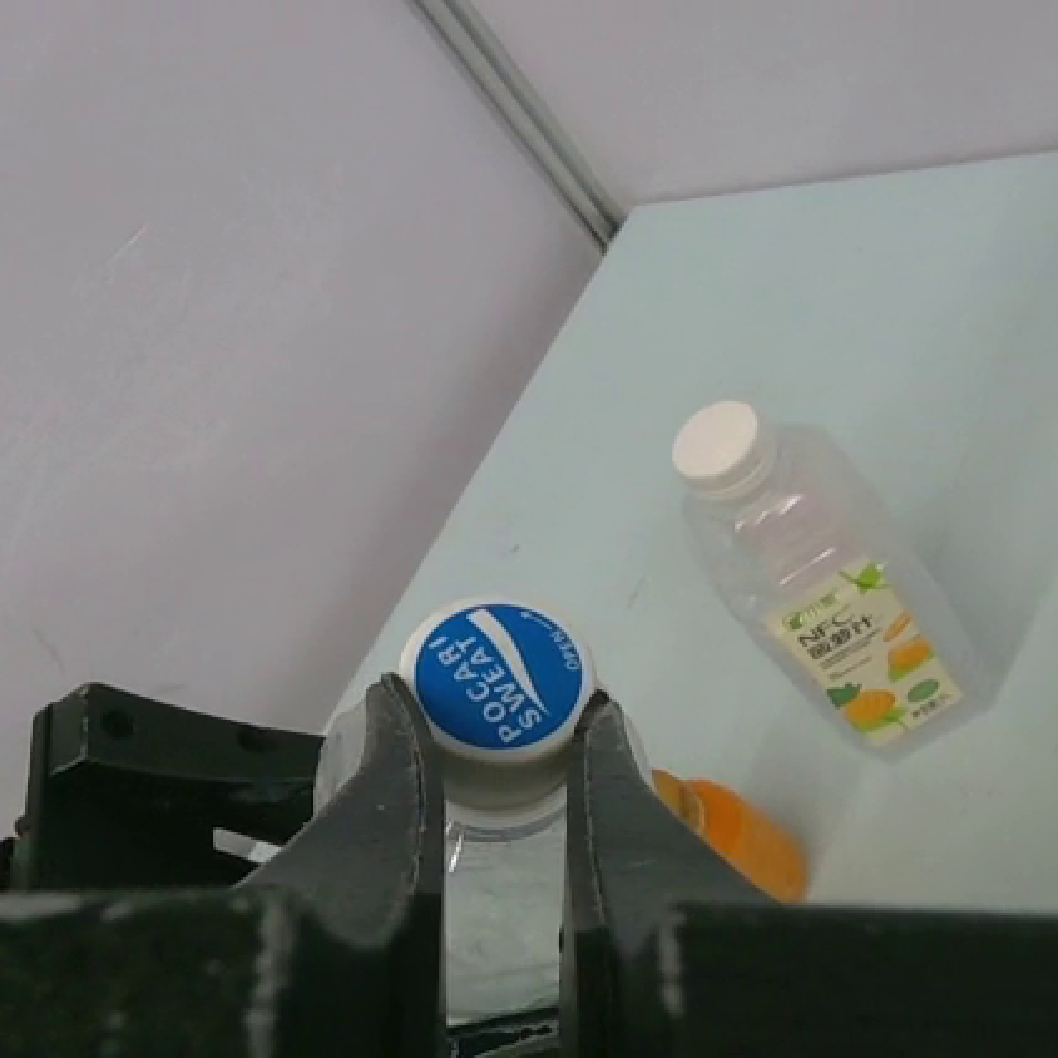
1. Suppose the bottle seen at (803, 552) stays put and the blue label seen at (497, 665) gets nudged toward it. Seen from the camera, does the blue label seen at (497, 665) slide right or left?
Right.
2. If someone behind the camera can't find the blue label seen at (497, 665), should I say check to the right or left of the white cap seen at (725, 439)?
Left.
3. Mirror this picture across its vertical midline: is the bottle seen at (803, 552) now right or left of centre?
Left.
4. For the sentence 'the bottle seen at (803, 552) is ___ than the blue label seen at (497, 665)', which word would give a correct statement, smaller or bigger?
Bigger.
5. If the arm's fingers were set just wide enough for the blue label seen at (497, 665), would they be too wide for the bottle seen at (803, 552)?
No.
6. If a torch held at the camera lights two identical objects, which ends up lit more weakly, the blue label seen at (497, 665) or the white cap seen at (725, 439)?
The white cap.
